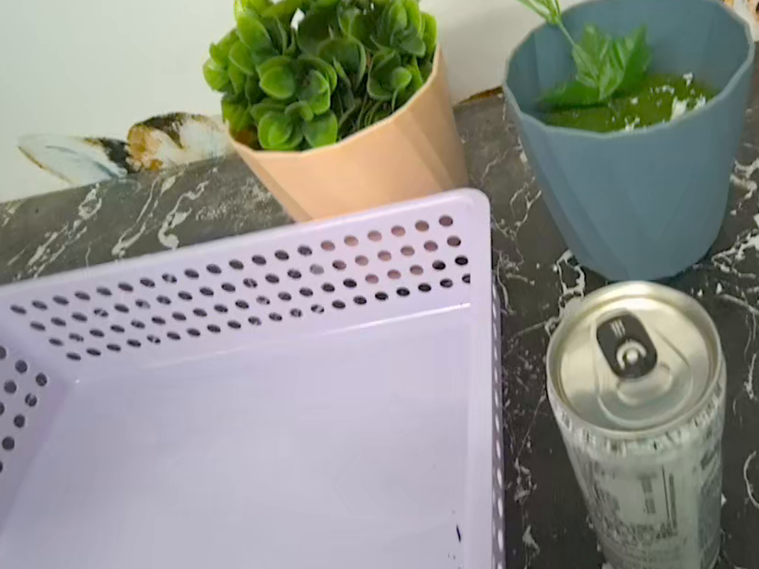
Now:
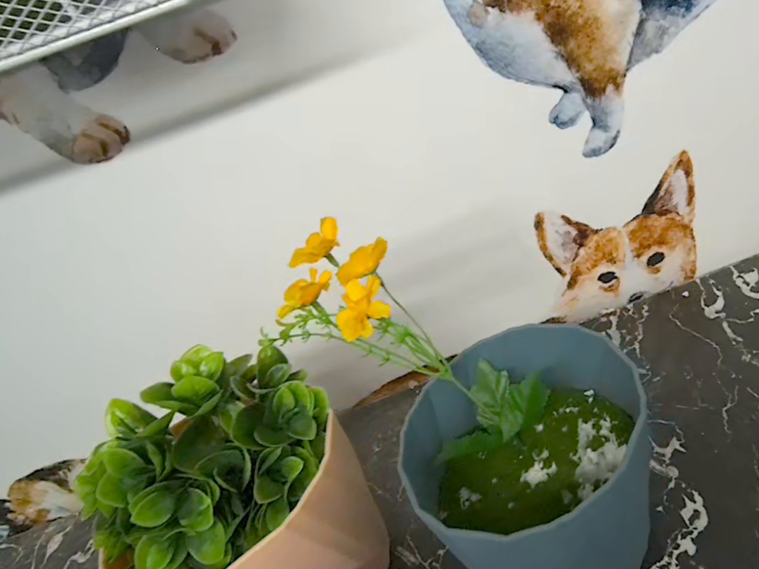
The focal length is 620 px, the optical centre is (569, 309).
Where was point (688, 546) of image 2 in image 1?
[756, 242]
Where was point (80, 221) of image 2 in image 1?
out of view
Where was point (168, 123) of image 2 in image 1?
out of view
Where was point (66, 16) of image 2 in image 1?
out of view
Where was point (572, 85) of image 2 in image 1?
out of view
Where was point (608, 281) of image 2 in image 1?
hidden
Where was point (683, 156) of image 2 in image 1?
out of view
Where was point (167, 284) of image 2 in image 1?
out of view
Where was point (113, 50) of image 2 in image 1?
out of view
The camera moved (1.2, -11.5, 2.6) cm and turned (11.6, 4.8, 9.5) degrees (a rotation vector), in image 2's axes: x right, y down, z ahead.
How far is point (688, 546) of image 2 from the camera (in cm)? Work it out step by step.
In image 1: (756, 242)
Lens distortion: small, but non-square pixels can throw off triangulation
Depth ≈ 39.2 cm
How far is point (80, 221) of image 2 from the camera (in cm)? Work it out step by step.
In image 1: out of view, so can't triangulate
Depth ≈ 44.4 cm
